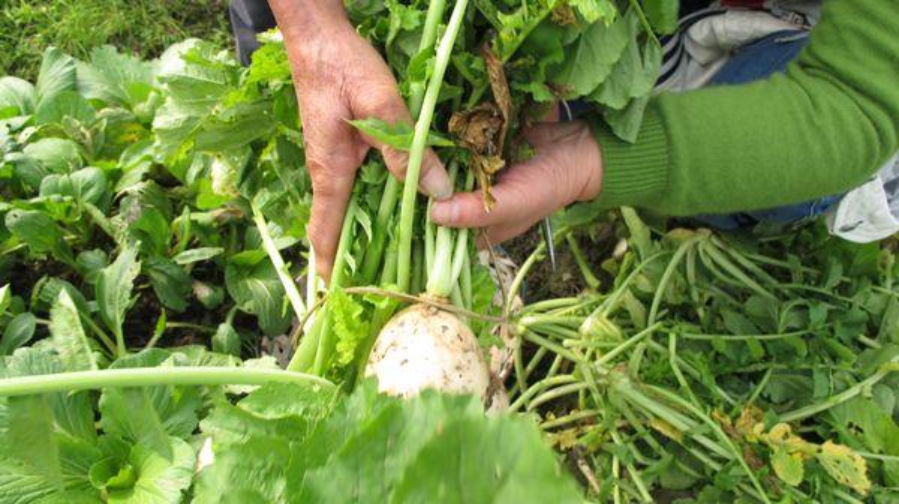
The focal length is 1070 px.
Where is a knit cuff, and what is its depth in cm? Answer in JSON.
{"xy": [633, 164], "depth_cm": 86.1}
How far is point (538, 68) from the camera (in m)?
0.80
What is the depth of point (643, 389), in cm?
98.9
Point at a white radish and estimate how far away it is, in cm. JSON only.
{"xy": [429, 356], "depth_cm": 81.2}
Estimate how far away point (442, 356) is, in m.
0.82
